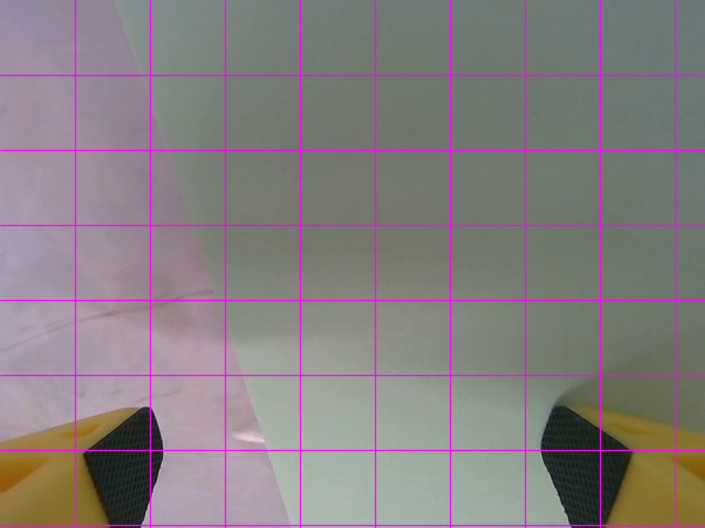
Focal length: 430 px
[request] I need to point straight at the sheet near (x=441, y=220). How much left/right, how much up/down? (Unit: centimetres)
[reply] right by 1.6 and up by 4.5
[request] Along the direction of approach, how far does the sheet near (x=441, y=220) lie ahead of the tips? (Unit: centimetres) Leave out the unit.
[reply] 0.8
